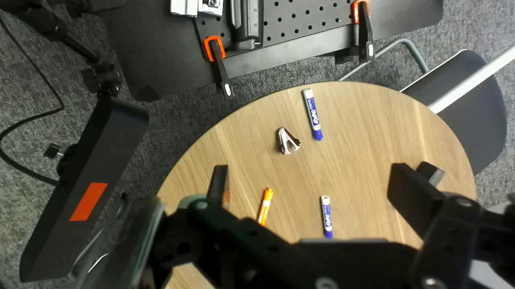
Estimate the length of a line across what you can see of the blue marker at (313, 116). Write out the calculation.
Actual size ≈ 11.8 cm
Opposite edges: (306, 89), (319, 140)
Apparent size = sqrt((319 - 306)^2 + (140 - 89)^2) = 53 px
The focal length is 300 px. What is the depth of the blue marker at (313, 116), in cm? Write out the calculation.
Depth = focal length * actual size / apparent size = 300 * 11.8 / 53 = 66.8 cm
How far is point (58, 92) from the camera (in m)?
1.218
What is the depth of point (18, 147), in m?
1.247
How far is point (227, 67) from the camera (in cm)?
52.8
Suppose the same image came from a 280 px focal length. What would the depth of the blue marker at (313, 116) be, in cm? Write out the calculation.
Depth = focal length * actual size / apparent size = 280 * 11.8 / 53 = 62.3 cm
